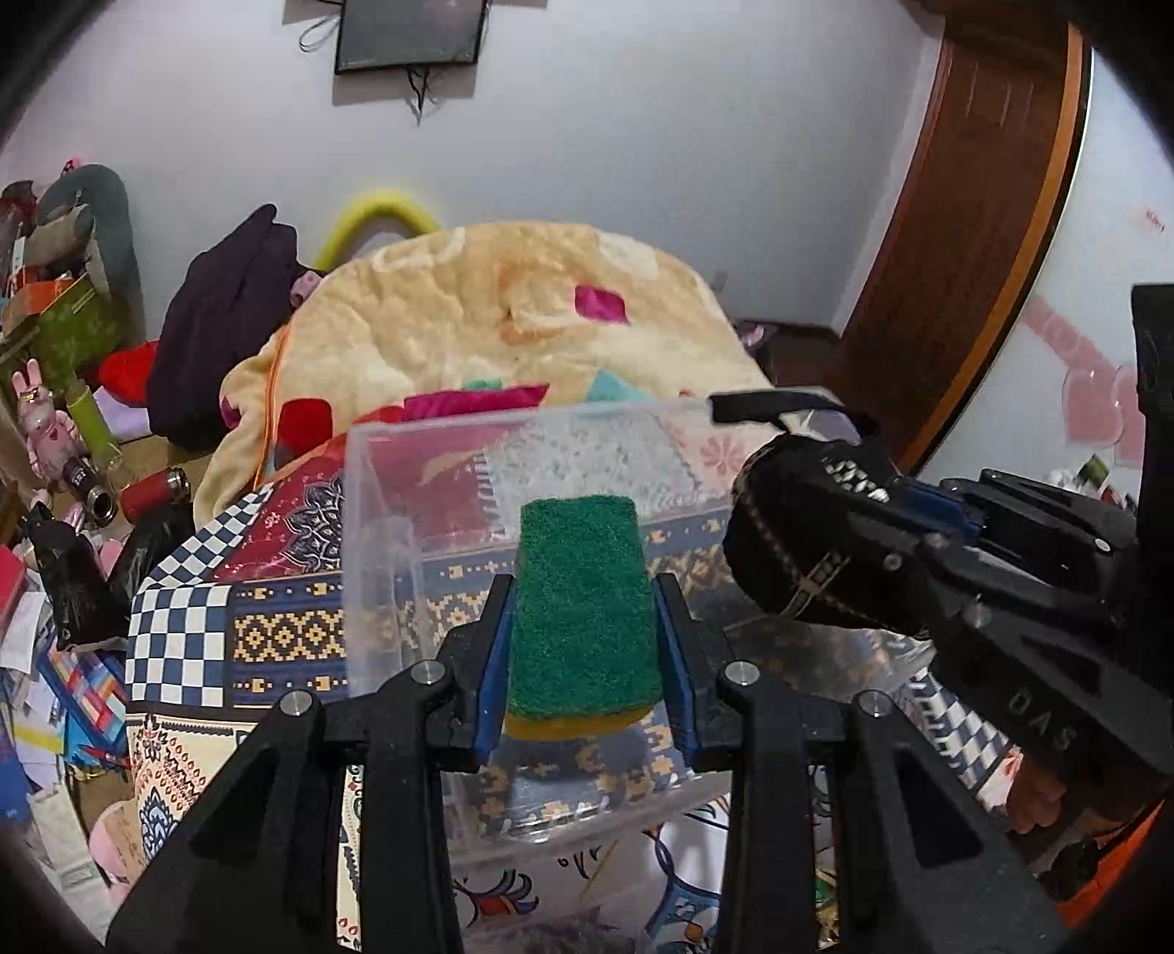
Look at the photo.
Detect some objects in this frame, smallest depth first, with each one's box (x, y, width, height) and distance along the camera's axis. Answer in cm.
- clear plastic container: [343, 400, 572, 466], 21.0 cm
- beige blanket: [195, 222, 573, 303], 61.1 cm
- yellow foam tube: [314, 189, 126, 82], 106.4 cm

